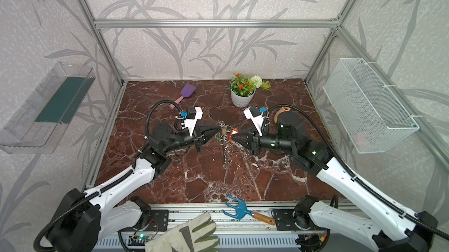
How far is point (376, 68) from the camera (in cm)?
76.3
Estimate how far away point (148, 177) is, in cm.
56.0
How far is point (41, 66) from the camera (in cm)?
68.0
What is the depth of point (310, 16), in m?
0.961
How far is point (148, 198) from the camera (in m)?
0.805
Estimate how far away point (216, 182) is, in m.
0.845
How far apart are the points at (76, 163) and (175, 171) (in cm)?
43.6
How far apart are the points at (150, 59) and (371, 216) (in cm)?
111.0
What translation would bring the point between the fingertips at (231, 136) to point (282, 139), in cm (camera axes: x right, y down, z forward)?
13.9, -1.1, -8.9
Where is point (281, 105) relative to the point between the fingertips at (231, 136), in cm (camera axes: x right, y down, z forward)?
15.0, -10.8, -5.3
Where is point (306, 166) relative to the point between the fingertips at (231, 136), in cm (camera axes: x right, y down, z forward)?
17.3, 4.6, -15.9
